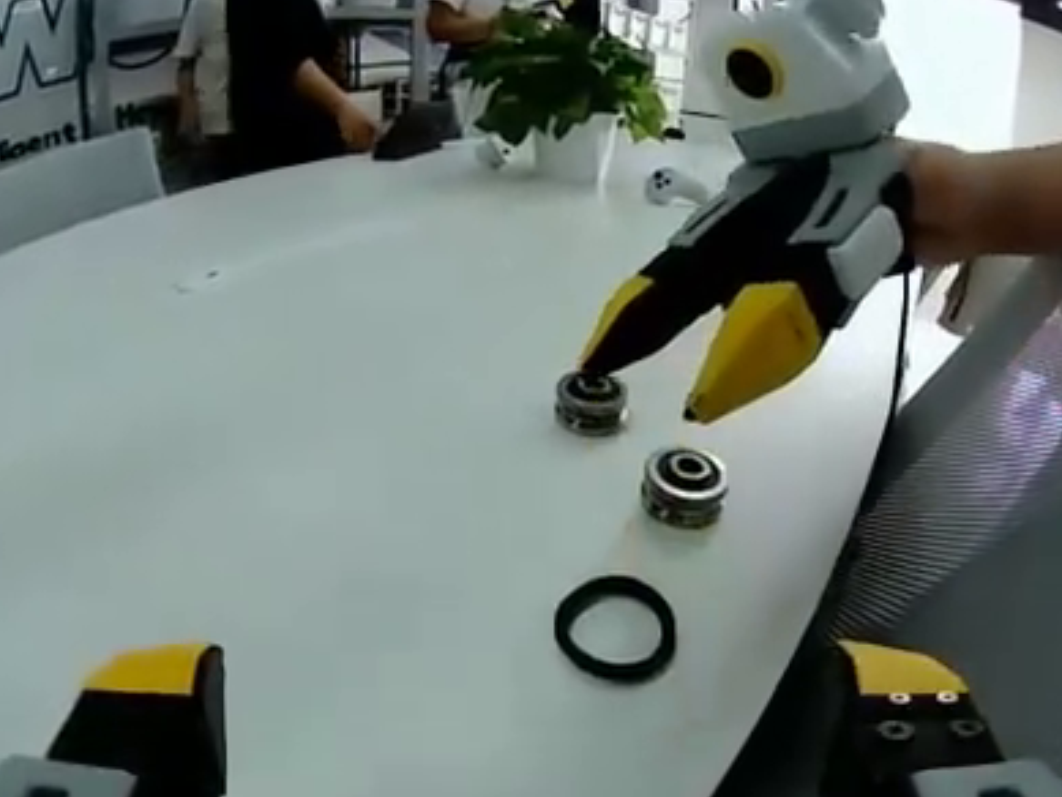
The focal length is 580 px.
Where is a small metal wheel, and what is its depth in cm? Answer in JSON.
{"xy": [683, 484], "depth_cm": 26.0}
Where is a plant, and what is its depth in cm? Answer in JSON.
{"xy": [550, 69], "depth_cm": 81.8}
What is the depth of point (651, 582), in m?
0.231
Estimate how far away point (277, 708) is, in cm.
16.5
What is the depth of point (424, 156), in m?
1.186
